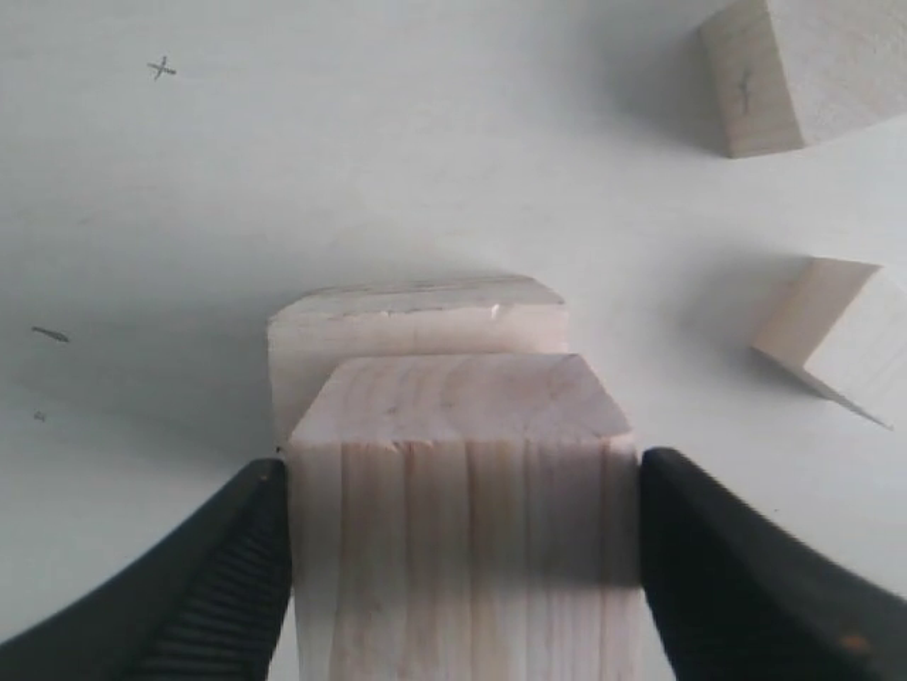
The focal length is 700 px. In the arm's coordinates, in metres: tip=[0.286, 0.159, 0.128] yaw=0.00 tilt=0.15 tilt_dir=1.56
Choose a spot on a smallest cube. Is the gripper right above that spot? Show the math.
Smallest cube: at (836, 334)
Spot straight below the gripper: (460, 508)
Gap right in the picture ≈ 0.122 m
Gap up in the picture ≈ 0.008 m
Picture right, in the arm's axes = (cos(yaw), sin(yaw)) = (cos(0.00), sin(0.00)) = (1.000, 0.000)
Picture up, in the arm's axes = (-sin(yaw), cos(yaw)) = (0.000, 1.000)
Move = gap right · picture right + gap up · picture up = 0.122 · (1.000, 0.000) + 0.008 · (0.000, 1.000) = (0.122, 0.008) m
Goal = tip + move = (0.286, 0.159) + (0.122, 0.008) = (0.408, 0.167) m
Length of the move = √(0.122² + 0.008²) = 0.122 m
Lined up (within 0.02 m)? 0.122 ≥ 0.02, so no
